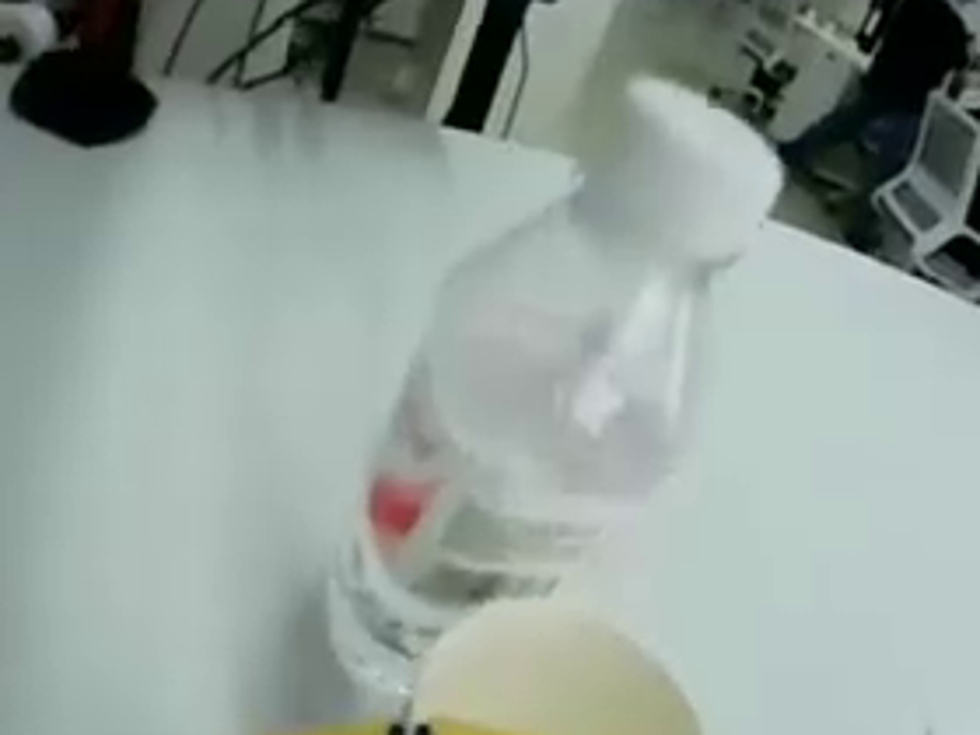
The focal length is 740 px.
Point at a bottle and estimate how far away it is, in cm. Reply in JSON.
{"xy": [537, 425], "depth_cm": 13.2}
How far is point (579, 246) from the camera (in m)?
0.124
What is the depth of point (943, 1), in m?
2.184
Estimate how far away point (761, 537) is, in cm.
30.7
